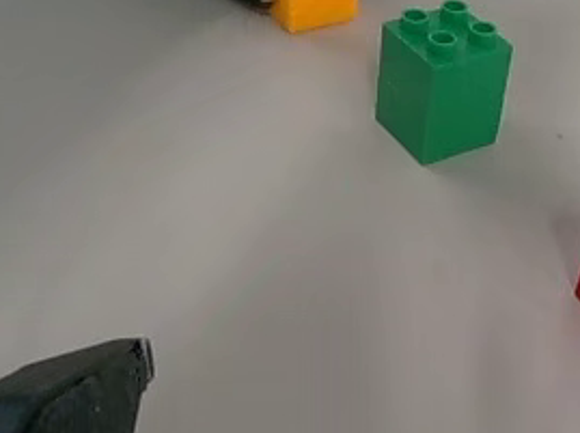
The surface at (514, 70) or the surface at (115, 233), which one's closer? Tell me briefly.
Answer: The surface at (115, 233), by the look of it.
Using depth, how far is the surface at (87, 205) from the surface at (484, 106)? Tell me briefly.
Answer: About 130 mm.
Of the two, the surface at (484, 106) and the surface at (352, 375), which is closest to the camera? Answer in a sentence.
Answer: The surface at (352, 375) is closer.
